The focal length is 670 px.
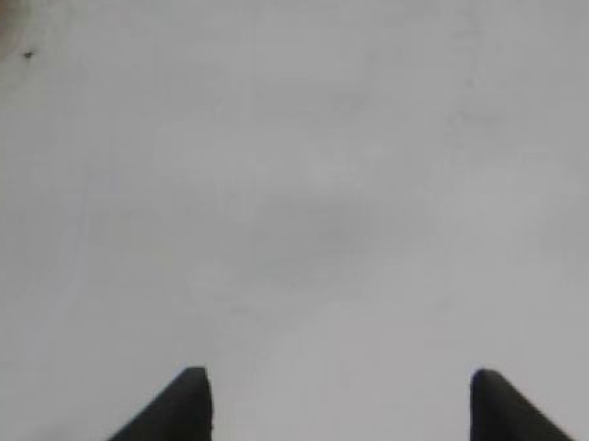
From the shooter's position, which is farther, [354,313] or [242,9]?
[242,9]

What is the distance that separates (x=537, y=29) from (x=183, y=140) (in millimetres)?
240

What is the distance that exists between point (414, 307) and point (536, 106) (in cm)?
15.6

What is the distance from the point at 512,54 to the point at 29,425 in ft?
1.152

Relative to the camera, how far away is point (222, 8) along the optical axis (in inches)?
17.17

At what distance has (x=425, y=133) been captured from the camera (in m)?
0.403

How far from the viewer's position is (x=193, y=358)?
347mm

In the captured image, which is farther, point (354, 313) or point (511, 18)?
point (511, 18)

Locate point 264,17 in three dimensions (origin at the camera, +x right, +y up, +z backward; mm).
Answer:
(-19, 129, -434)

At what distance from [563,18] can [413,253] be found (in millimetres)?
201

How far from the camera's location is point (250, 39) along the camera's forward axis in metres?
0.427

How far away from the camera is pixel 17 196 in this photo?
38.3 cm

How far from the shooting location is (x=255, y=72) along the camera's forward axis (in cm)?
41.7

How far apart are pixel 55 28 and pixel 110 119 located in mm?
73

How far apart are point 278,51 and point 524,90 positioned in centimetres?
15.6

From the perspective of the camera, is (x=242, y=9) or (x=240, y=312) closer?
(x=240, y=312)

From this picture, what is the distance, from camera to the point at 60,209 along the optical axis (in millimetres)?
380

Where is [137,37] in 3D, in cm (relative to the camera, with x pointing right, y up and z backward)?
(-9.5, 11.2, -42.5)

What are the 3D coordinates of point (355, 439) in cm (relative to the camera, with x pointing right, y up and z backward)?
(3.1, -10.9, -33.0)

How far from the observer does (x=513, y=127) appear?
40.7 centimetres

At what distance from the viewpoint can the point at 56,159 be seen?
392 millimetres
